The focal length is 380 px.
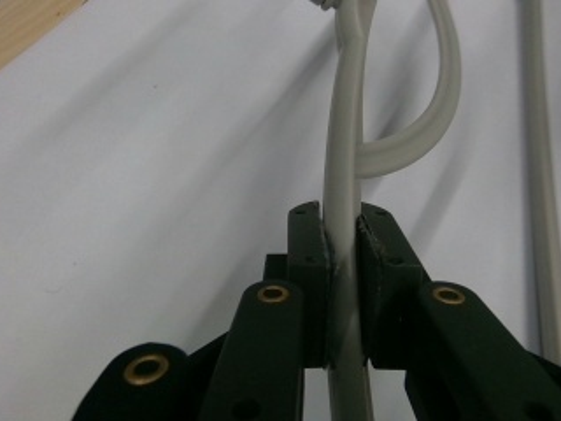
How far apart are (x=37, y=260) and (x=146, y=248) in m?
0.05

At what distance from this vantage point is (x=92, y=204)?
0.18 m

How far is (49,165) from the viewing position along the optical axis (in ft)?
0.62

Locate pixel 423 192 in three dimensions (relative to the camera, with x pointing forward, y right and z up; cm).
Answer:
(15.7, 6.1, 0.8)

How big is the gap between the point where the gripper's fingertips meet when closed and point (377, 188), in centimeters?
5.7

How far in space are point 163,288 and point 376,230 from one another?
96 millimetres

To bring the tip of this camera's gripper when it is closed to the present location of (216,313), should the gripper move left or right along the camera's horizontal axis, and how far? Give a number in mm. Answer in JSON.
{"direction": "left", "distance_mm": 40}

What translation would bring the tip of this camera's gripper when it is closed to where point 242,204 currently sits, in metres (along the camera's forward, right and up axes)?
(0.053, -0.033, 0.010)

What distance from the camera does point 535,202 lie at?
14.8cm

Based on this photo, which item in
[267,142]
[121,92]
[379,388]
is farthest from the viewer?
[121,92]

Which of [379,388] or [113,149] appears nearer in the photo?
[379,388]

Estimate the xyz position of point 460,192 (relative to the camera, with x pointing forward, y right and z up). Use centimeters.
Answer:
(15.5, 7.6, 0.8)

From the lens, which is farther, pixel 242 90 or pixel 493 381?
pixel 242 90

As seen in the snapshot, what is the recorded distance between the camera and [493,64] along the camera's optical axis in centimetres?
18.7

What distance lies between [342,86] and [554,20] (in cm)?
16.3

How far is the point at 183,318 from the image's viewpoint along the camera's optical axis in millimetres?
146

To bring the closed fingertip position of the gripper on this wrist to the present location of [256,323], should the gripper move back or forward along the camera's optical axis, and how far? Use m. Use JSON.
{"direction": "back", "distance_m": 0.049}

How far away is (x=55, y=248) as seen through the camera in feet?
0.55

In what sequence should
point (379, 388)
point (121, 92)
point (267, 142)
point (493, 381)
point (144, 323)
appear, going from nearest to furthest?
point (493, 381)
point (379, 388)
point (144, 323)
point (267, 142)
point (121, 92)

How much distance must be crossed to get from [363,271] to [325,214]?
0.059 feet

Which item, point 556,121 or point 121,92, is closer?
point 556,121

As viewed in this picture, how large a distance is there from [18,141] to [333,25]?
0.18 m

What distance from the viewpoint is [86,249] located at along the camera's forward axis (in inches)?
6.51

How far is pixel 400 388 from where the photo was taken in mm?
109

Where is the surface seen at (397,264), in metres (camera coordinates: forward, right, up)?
(0.077, 0.024, -0.011)

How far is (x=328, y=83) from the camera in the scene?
0.637 feet

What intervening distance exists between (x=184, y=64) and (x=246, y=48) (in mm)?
35
